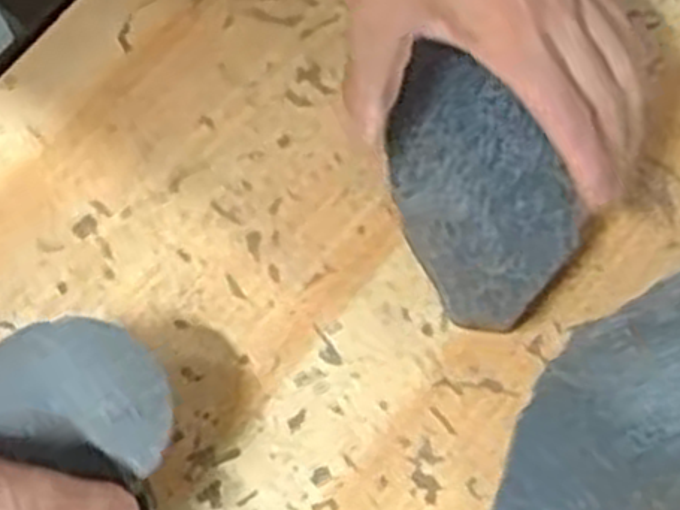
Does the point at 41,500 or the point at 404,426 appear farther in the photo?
the point at 404,426

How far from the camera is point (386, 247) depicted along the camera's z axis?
0.515 metres

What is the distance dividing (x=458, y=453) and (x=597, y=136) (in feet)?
0.483

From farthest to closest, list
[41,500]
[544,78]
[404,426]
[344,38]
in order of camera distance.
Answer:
1. [344,38]
2. [404,426]
3. [544,78]
4. [41,500]

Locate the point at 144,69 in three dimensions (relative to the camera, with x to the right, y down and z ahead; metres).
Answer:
(-0.093, -0.088, 0.545)

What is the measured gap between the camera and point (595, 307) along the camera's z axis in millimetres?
503

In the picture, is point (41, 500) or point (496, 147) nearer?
point (41, 500)

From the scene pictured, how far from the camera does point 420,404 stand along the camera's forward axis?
0.496m

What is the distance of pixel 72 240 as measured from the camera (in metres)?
0.521

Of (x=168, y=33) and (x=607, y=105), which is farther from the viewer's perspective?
(x=168, y=33)

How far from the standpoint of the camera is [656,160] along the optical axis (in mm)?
525

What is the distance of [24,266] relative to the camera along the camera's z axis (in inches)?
20.35

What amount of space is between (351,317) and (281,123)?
3.89 inches

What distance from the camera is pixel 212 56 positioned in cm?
54.6

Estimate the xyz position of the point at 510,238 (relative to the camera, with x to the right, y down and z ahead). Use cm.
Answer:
(7.4, -0.7, 49.2)

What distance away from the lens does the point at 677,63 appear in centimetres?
53.8

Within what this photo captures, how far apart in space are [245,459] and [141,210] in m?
0.124

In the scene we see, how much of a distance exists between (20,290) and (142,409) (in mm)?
108

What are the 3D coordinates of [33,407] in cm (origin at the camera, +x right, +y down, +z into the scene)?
(-11.8, 5.9, 44.2)

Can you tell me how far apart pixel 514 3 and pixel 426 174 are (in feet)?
0.310

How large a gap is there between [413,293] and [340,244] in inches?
1.59

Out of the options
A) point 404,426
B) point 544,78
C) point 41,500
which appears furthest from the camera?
point 404,426

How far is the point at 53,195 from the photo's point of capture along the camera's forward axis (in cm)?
52.8
